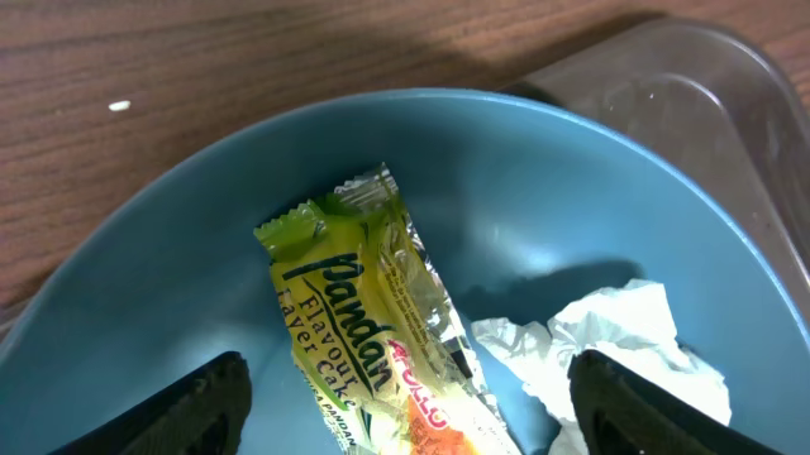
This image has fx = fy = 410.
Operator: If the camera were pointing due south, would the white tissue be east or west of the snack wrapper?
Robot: west
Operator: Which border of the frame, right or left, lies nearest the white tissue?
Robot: right
